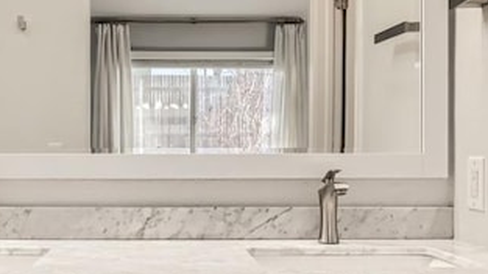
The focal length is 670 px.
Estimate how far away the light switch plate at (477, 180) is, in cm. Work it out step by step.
Opposite edges: (475, 156), (475, 211)
True span ≈ 12.7 cm
Span in the image = 211 − 156 = 55 px
Depth = focal length × true span / span in the image = 670 × 12.7 / 55 = 154.7 cm
